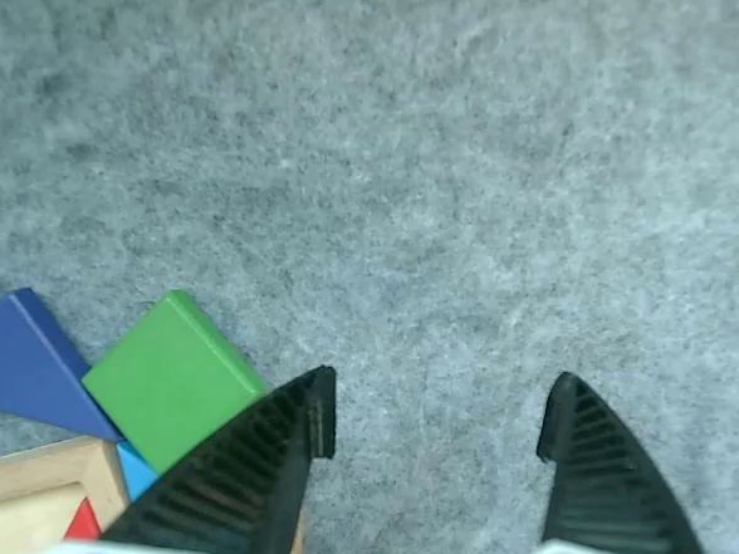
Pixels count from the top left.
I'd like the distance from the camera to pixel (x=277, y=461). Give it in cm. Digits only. 9.5
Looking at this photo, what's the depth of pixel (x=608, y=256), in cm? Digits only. 14.0
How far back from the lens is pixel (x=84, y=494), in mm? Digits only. 155
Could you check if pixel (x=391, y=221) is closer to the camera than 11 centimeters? no
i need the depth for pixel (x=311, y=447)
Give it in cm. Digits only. 11.1
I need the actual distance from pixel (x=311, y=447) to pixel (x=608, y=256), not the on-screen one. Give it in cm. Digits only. 8.5
